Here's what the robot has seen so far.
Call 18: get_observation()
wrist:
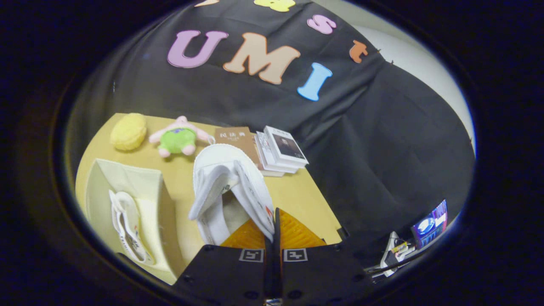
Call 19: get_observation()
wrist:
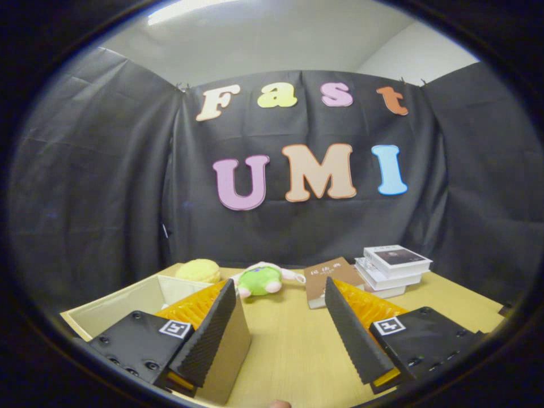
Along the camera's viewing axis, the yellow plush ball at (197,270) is 56.1 centimetres out.
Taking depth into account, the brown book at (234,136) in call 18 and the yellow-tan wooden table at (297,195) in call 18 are 42.0 centimetres apart.
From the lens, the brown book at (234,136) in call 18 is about 61.7 centimetres away.
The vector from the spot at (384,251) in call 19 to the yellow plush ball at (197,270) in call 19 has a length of 69.8 centimetres.
